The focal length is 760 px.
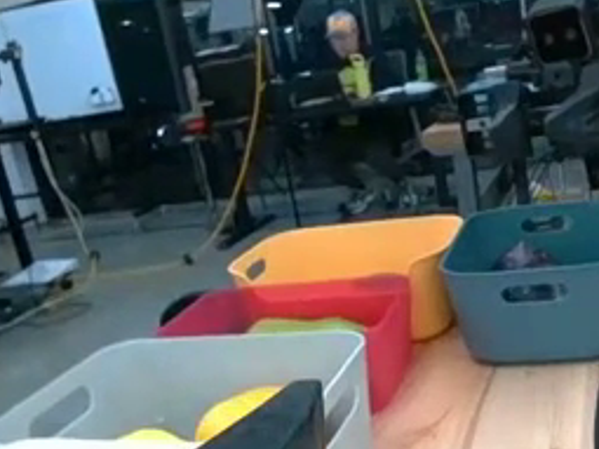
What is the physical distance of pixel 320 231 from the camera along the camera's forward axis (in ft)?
2.508

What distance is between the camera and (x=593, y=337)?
1.751 ft

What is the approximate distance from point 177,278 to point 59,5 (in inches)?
61.26

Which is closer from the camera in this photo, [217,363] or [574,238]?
[217,363]

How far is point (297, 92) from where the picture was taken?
3.801 metres

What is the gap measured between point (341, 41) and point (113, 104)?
1299 mm

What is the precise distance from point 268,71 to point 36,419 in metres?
3.534

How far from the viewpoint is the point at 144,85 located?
4232 mm

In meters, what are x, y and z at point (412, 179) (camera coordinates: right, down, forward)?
(0.593, -0.229, 3.944)

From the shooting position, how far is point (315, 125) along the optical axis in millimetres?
4016

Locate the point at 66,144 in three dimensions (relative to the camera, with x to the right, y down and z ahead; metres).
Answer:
(-1.394, -0.476, 4.883)

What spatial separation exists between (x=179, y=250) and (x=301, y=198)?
105.1cm

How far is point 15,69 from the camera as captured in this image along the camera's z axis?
160.16 inches

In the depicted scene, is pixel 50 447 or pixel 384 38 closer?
pixel 50 447

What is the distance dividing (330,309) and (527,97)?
23.6 cm

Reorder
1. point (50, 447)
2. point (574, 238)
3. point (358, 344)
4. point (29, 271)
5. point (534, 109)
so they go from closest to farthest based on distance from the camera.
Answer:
point (50, 447) → point (358, 344) → point (534, 109) → point (574, 238) → point (29, 271)

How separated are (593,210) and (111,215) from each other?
4.637 m

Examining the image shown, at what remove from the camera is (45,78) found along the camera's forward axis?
14.163 ft

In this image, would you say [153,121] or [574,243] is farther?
[153,121]

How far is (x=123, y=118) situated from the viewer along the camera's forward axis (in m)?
4.184

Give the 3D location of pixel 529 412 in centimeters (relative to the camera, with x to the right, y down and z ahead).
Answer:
(15.5, 12.6, 48.9)

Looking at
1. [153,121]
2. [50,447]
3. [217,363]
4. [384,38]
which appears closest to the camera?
[50,447]

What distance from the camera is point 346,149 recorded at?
13.165ft
